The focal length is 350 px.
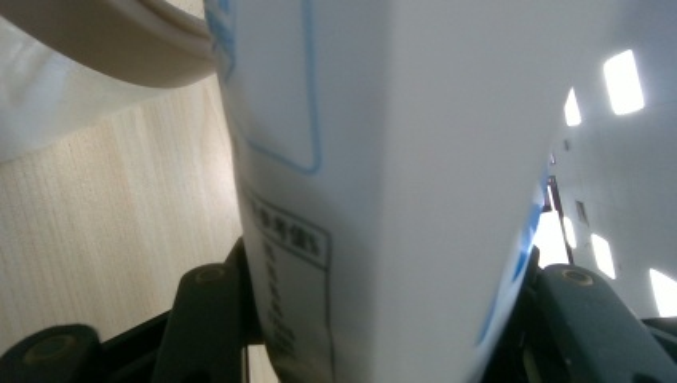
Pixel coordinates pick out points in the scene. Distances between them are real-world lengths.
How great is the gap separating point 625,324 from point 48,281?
0.154 meters

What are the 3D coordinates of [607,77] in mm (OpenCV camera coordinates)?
(1169, -494, 1492)

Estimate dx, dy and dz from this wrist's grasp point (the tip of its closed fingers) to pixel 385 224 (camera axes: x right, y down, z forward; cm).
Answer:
(-0.2, -0.2, -6.6)

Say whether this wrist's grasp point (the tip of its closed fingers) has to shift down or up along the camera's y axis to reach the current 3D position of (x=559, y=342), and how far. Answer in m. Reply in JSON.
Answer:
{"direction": "down", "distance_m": 0.019}

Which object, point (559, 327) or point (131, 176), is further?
point (131, 176)

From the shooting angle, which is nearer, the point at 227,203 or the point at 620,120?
the point at 227,203

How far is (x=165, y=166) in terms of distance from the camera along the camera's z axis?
170mm

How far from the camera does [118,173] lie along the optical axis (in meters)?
0.145

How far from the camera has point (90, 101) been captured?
14.1 centimetres

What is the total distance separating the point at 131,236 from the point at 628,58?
6.215ft

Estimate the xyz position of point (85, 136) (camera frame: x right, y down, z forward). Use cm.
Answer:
(-10.0, -2.2, 13.6)

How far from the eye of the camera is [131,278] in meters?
0.140

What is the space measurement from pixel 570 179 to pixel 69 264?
6.450ft

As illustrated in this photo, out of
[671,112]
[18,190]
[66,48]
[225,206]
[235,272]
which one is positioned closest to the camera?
[66,48]

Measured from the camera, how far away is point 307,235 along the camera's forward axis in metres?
0.051

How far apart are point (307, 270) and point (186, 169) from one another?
0.151m

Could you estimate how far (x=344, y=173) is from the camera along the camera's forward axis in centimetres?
4.5

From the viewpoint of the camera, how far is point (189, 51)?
0.064 meters

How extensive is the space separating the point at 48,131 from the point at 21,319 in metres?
0.064

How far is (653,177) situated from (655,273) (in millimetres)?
392

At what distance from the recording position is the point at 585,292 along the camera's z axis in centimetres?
6.6

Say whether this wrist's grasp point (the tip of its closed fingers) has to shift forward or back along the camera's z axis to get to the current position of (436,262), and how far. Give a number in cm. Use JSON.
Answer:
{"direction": "back", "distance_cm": 6.2}

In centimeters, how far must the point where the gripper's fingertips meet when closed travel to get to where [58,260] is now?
10.5

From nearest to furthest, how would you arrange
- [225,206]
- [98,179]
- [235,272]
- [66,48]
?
1. [66,48]
2. [235,272]
3. [98,179]
4. [225,206]

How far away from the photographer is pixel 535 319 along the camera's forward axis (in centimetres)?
6.7

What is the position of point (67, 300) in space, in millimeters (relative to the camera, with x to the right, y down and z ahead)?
(-91, 37, 116)

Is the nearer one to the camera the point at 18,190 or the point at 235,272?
the point at 235,272
